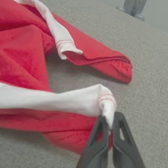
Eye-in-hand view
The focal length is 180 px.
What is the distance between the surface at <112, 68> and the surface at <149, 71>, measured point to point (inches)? 3.0 in
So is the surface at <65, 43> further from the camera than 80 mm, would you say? Yes
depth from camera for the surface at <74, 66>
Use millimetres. 229 mm
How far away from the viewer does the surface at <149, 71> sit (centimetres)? 25.3 cm
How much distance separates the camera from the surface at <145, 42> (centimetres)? 31.0 cm
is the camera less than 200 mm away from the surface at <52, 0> No
